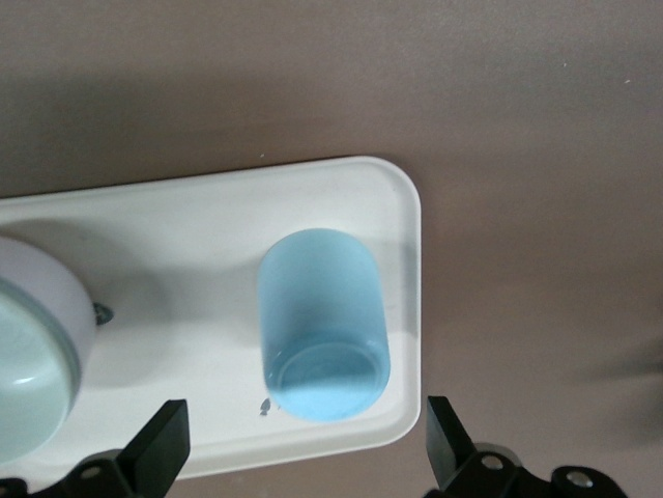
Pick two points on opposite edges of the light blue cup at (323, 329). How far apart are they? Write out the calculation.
Actual span: about 10.1 cm
Endpoints: (316, 230), (330, 420)
Span in pixels = sqrt((330 - 316)^2 + (420 - 230)^2) = 191 px
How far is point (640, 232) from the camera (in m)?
0.26
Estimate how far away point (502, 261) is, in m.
0.26
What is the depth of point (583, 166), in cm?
23.7
